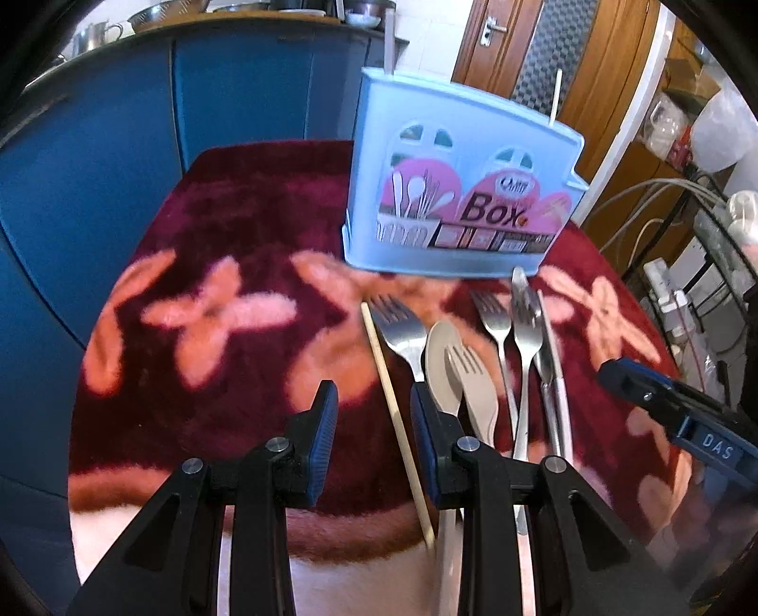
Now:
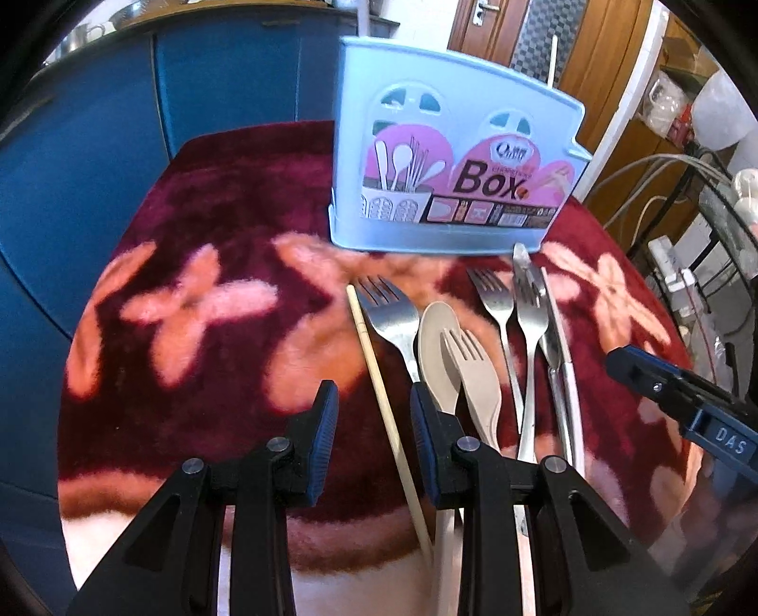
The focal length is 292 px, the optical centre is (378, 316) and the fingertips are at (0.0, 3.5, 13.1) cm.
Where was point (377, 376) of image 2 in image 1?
[388, 386]
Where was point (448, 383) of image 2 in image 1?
[451, 393]
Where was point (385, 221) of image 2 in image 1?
[397, 245]
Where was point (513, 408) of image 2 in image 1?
[508, 417]
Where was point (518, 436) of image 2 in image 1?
[512, 443]
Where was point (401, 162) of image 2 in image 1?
[414, 192]
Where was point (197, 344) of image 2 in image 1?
[220, 350]
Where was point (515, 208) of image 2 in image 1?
[516, 235]
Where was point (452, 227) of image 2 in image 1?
[457, 252]
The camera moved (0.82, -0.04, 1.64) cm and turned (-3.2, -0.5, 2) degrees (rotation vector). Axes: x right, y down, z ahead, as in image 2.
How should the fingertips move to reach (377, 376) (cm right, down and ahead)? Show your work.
In image 1: (388, 386)
Lens distortion: small
Without the rotation = (388, 386) rotated by (3.2, 0.5, -2) degrees = (393, 369)
Shift in x = 393 - 377 = 16 px
Pixels from centre = 393 - 378 = 15 px
Depth = (focal length × move right - pixels from centre × move ahead) / shift = (292 × 0.82 - 15 × 1.64) / 16 = (239.44 - 24.6) / 16 = 214.84 / 16 = 13.4 cm
Right of the camera = (x - centre x) × depth / focal length = (377 - 378) × 13.4 / 292 = 0.0 cm
Down from the camera = (y - centre y) × depth / focal length = (376 - 316) × 13.4 / 292 = 2.8 cm
From the fingertips = (right, down, depth) - fingertips = (0.0, 2.8, 13.4) - (0.0, 3.5, 13.1) = (0.0, -0.7, 0.3) cm
Is that point where the fingertips would close? maybe
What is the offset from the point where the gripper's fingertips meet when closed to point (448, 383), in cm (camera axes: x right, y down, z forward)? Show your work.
In image 1: (451, 393)
Lens distortion: too large to triangulate
Depth by eye ≈ 13.5 cm
Right of the camera ≈ 3.4 cm
Down from the camera ≈ 3.2 cm
From the fingertips = (right, down, depth) - fingertips = (3.4, 3.2, 13.5) - (0.0, 3.5, 13.1) = (3.4, -0.3, 0.4) cm
Is that point where the fingertips would close? maybe
